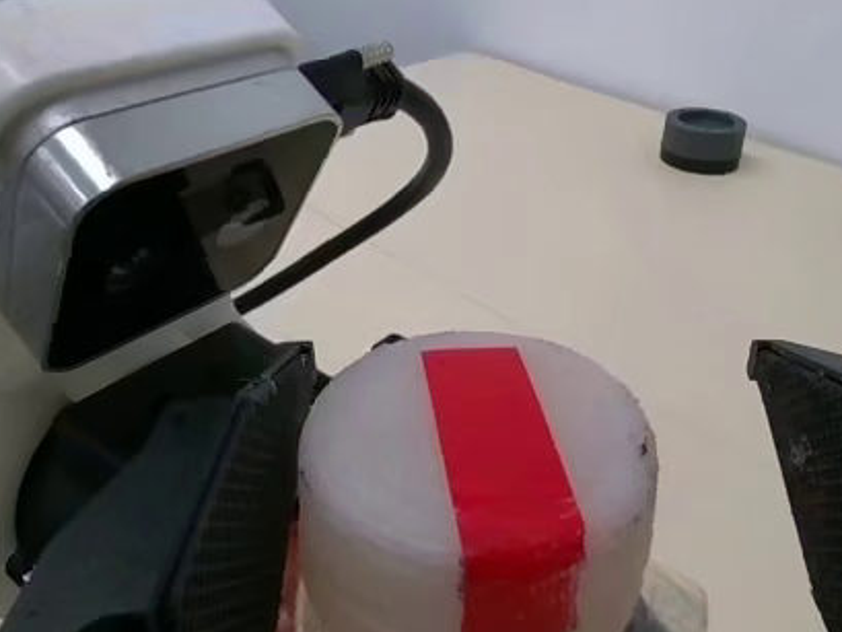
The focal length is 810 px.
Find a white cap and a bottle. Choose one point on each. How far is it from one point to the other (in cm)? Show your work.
White cap: pixel (482, 466), depth ≈ 8.4 cm
Bottle: pixel (482, 628), depth ≈ 8.1 cm
Offset in the image plane ≈ 1.6 cm
Depth offset = 8.4 - 8.1 = 0.3 cm
Total distance = sqrt(offset in the image plane^2 + depth offset^2) = sqrt(1.6^2 + 0.3^2) = 1.6 cm
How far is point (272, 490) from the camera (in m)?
0.085
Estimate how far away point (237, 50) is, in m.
0.112
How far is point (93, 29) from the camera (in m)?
0.101
